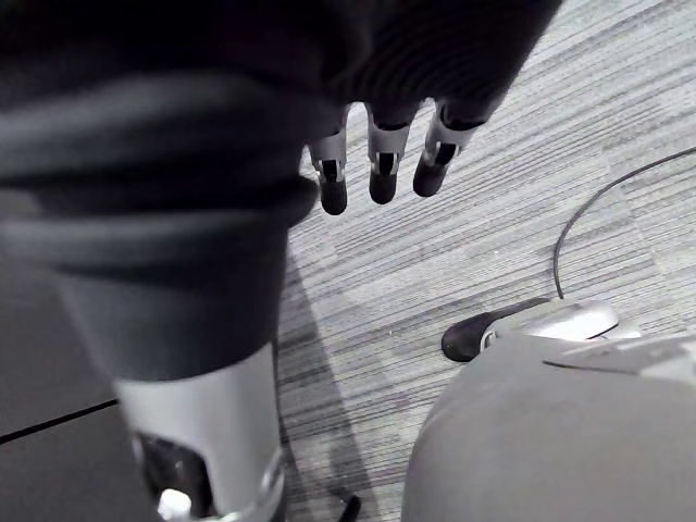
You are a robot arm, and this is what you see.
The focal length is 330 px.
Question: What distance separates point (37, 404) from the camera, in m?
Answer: about 0.225m

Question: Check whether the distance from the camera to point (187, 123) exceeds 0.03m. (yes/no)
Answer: yes

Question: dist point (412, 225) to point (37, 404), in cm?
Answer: about 53.8cm

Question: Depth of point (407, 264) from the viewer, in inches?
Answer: about 23.7in

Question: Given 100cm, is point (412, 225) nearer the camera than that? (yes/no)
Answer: yes

